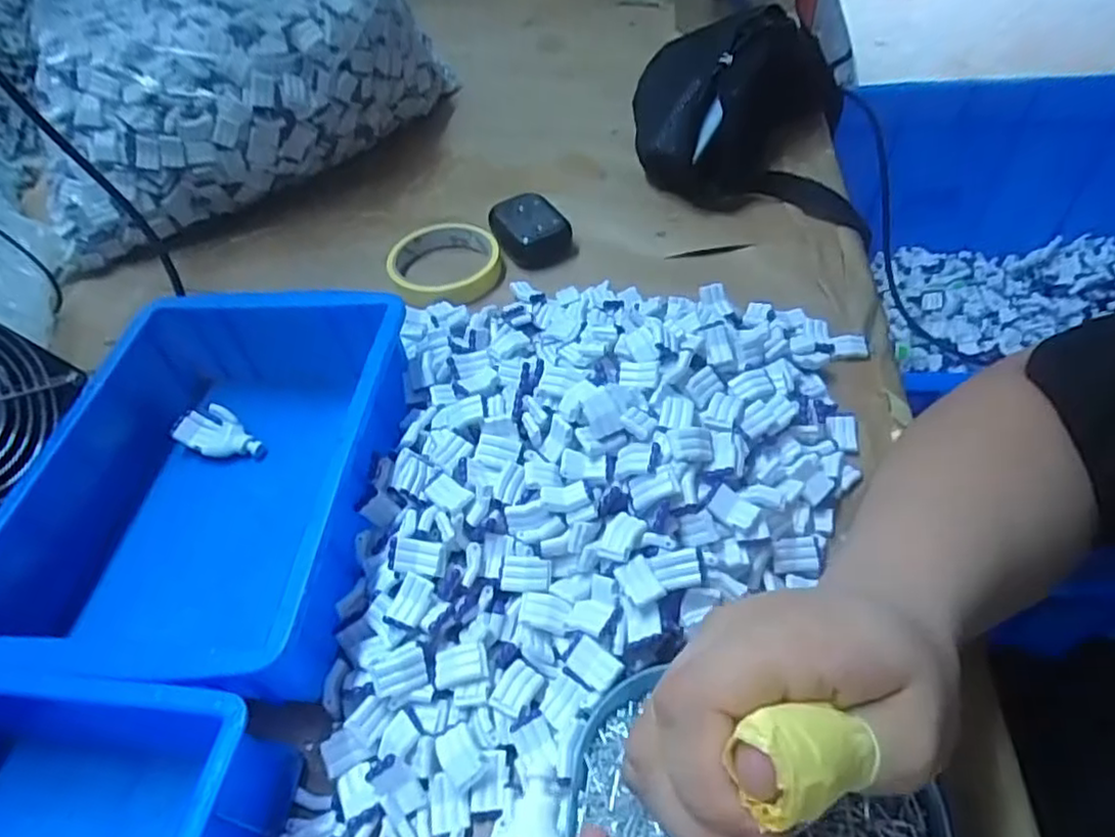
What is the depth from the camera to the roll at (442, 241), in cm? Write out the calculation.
Edges: (385, 264), (504, 264)
Real size across the view ≈ 9.7 cm
Size in the image = 504 − 385 = 119 px
Focal length ≈ 670 px
Depth = focal length × real size ÷ size in the image = 670 × 9.7 ÷ 119 = 54.6 cm
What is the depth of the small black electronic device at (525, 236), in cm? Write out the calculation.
Edges: (490, 229), (573, 230)
Real size across the view ≈ 7.0 cm
Size in the image = √((573 − 490)² + (230 − 229)²) = 83 px
Depth = focal length × real size ÷ size in the image = 670 × 7.0 ÷ 83 = 56.5 cm
